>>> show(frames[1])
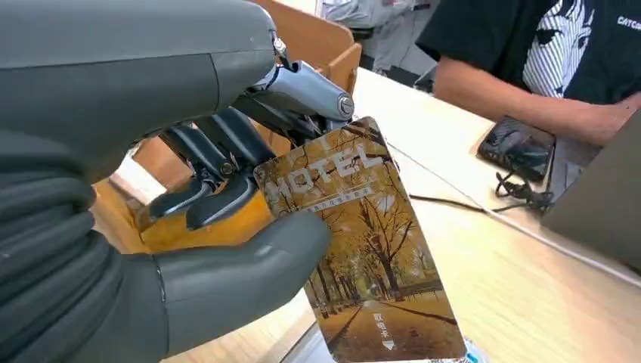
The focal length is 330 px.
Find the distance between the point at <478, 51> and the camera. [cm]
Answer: 52.0
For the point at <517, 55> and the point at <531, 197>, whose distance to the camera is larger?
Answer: point at <517, 55>
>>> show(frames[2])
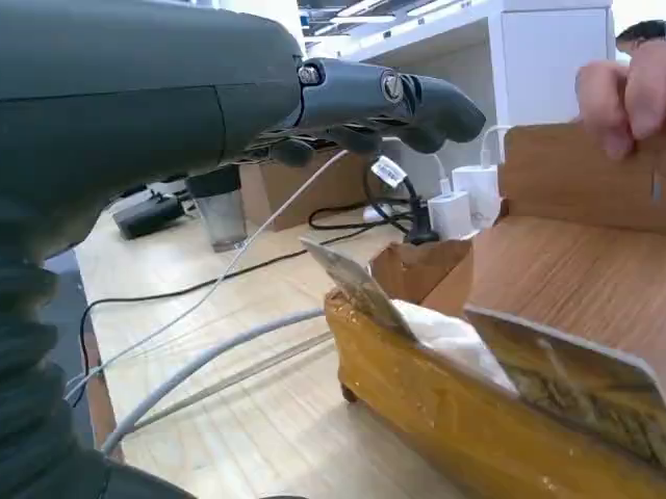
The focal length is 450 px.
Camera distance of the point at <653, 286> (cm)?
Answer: 19.7
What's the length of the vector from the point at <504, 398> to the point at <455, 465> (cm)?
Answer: 5.5
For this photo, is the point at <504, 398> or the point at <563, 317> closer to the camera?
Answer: point at <504, 398>
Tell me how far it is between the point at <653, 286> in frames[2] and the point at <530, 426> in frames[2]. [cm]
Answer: 11.4
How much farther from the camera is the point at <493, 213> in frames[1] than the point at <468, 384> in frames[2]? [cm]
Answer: 16.1
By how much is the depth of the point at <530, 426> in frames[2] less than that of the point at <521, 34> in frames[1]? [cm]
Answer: 36.9
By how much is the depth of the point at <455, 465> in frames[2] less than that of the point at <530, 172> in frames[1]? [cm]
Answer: 18.5
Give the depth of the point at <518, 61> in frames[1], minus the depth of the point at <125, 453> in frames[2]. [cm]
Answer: 26.2
